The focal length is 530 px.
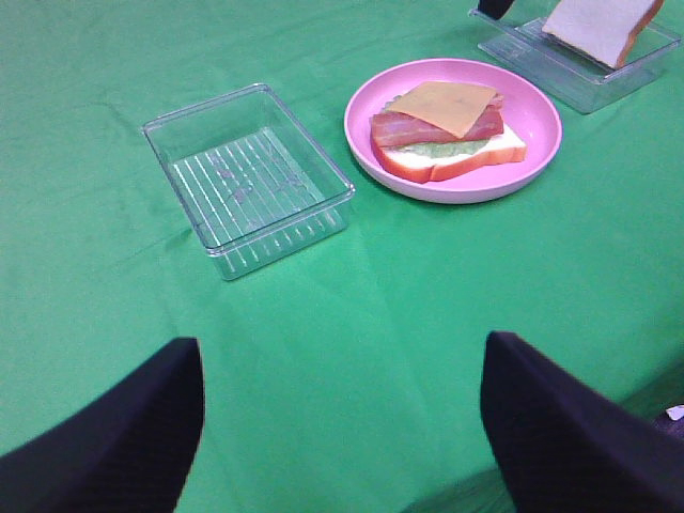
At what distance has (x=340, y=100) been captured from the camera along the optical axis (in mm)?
604

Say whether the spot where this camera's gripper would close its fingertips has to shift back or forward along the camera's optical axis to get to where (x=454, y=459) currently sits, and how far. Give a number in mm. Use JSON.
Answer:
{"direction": "forward", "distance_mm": 224}

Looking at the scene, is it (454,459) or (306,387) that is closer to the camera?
(454,459)

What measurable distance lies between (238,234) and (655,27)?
518 millimetres

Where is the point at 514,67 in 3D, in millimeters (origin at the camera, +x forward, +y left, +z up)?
(627, -206, 195)

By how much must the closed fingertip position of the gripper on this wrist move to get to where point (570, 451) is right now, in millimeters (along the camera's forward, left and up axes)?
(-39, -35, -2)

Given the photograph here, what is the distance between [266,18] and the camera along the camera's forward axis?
73.8 centimetres

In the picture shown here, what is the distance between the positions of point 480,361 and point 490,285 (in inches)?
2.72

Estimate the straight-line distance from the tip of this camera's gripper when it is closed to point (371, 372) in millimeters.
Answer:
274

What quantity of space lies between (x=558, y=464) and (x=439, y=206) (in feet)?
1.351

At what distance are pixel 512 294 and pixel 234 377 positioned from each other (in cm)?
22.5

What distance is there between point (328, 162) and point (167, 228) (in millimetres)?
161

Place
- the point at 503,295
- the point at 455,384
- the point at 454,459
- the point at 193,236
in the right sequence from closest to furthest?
the point at 454,459
the point at 455,384
the point at 503,295
the point at 193,236

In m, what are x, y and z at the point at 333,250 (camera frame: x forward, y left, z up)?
(0.460, 0.005, -0.015)

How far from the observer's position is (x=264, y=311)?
0.422m

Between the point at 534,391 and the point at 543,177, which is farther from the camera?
the point at 543,177

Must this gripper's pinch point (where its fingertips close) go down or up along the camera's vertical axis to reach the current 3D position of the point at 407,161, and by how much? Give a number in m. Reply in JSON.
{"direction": "up", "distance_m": 0.099}

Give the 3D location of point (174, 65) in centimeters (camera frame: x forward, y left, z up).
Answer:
(66.7, 20.8, 21.0)

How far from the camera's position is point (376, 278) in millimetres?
439

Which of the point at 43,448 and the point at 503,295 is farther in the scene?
the point at 503,295

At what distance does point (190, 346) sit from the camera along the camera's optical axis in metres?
0.110

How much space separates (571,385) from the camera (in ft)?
0.306

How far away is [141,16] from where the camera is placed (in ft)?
2.478

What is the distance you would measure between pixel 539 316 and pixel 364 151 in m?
0.227

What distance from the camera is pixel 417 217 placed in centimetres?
48.1

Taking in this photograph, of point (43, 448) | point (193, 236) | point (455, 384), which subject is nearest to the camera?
point (43, 448)

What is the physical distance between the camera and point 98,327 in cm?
41.9
